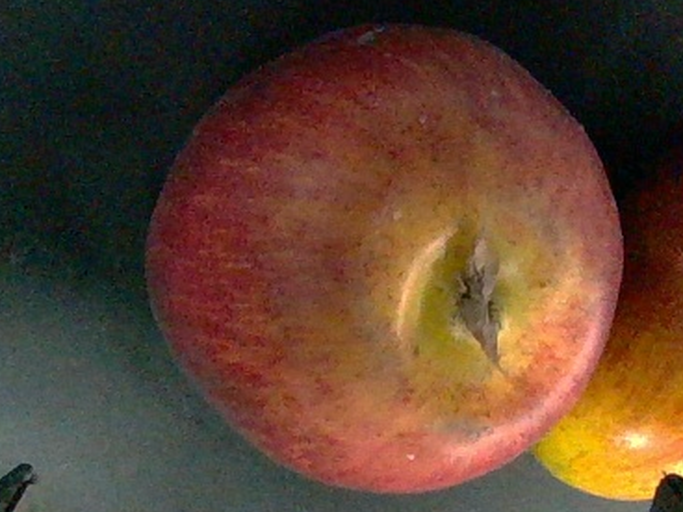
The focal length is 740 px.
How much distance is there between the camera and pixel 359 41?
0.366ft

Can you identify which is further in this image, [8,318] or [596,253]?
[8,318]

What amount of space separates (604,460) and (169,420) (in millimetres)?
93

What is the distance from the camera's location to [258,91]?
0.11m

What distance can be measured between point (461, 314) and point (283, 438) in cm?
3.2

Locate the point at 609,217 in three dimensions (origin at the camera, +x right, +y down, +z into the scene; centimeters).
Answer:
(4.1, -0.5, 11.7)

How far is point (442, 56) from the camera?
10.8cm

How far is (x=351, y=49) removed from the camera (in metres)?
0.11

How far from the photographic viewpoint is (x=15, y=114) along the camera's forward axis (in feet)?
0.44

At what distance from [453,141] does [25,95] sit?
8.0 cm

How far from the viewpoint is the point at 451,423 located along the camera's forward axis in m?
0.10

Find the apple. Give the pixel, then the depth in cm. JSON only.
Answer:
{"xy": [386, 258], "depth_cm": 9.8}

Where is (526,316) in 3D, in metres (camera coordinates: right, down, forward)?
(0.026, 0.009, 0.106)

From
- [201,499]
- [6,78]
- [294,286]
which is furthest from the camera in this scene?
[201,499]

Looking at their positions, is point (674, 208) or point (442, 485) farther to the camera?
point (674, 208)

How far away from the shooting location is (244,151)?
0.10m

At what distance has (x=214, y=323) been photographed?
0.10 meters

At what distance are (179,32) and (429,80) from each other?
0.06 metres
